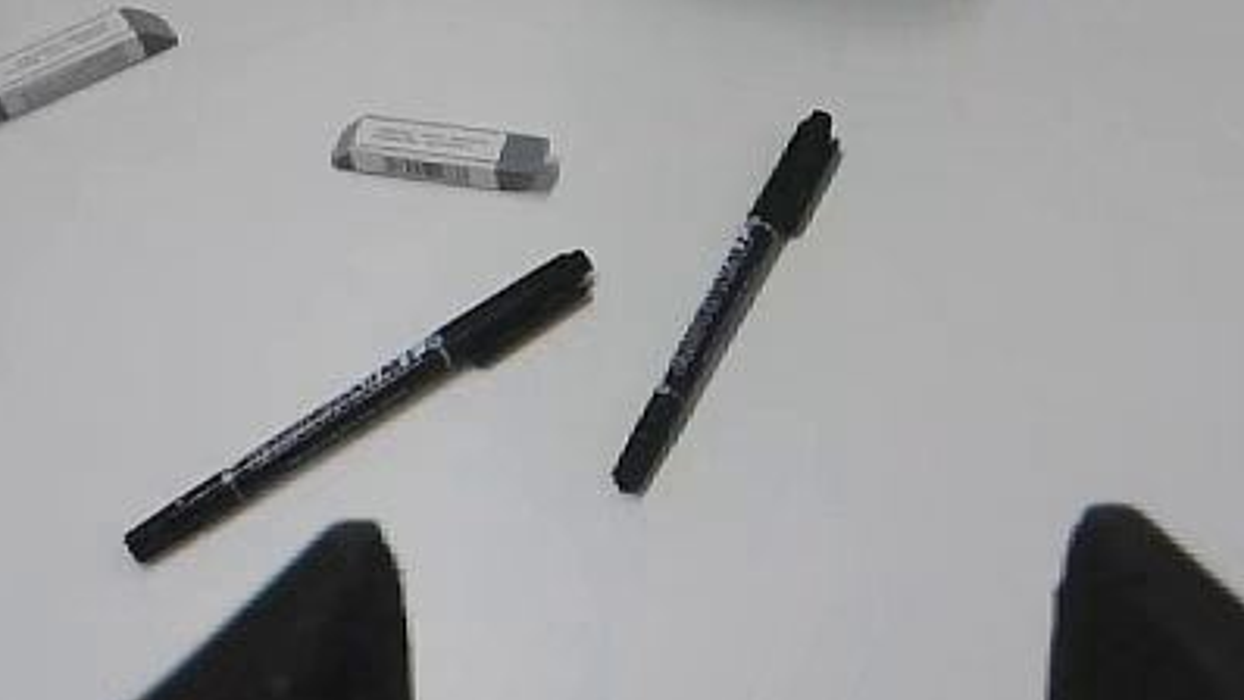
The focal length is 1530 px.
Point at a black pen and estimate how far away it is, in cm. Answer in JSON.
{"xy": [507, 317], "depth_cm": 41.4}
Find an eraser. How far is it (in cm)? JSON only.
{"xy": [92, 51], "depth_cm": 47.4}
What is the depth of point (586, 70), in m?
0.483
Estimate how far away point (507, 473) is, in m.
0.394
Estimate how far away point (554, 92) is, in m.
0.477
